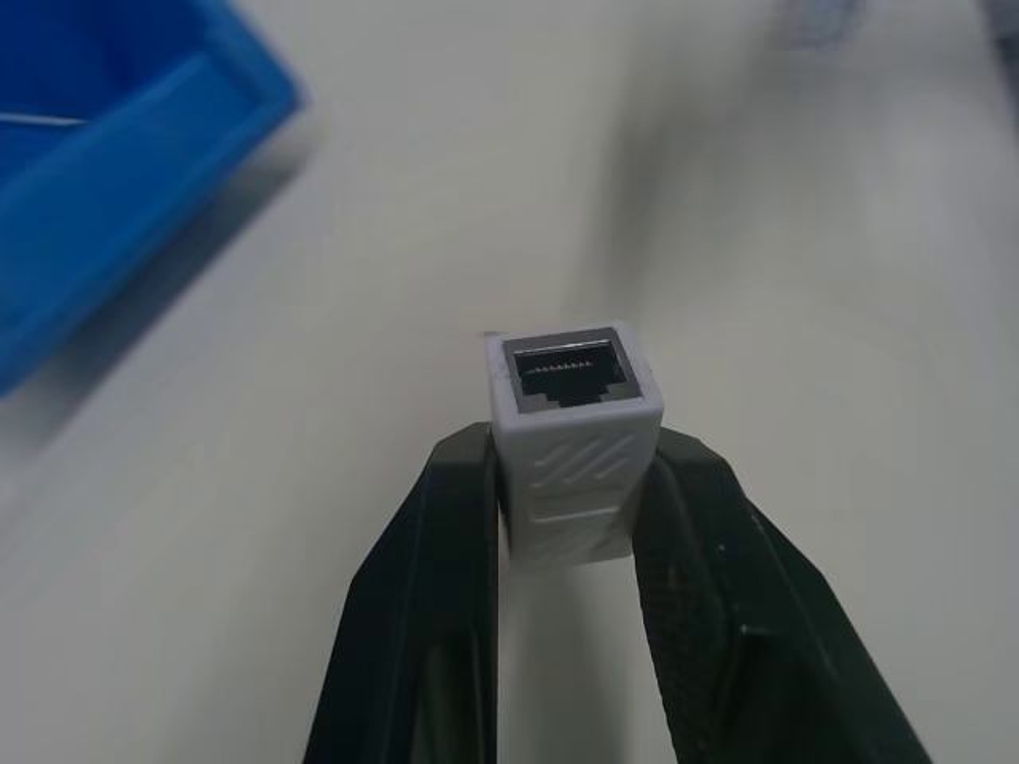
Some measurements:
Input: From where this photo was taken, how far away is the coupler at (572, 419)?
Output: I'd estimate 7.6 cm.
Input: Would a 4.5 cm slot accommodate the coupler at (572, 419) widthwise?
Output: yep
